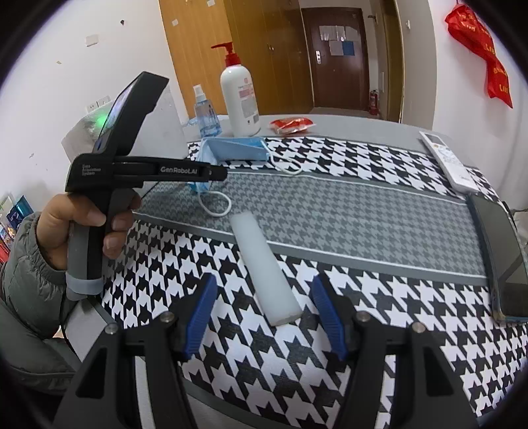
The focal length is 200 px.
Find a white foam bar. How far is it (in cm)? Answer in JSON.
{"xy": [277, 301], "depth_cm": 12.0}
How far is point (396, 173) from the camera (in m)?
0.211
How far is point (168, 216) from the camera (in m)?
0.224
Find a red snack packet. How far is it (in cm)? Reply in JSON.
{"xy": [286, 125], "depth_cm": 31.9}
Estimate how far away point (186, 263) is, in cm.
16.7
